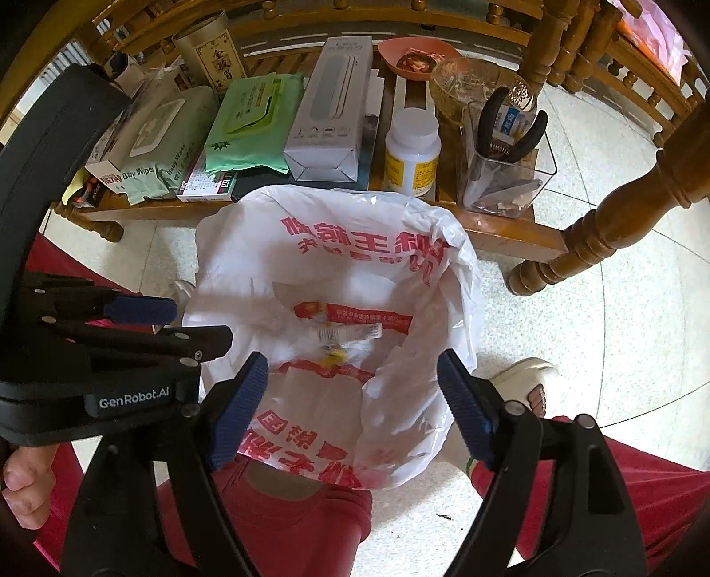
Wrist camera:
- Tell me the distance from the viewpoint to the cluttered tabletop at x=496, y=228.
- 25.8 centimetres.
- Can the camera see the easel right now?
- No.
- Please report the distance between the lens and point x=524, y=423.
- 6.6 centimetres.
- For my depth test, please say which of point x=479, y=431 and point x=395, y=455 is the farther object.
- Point x=395, y=455.
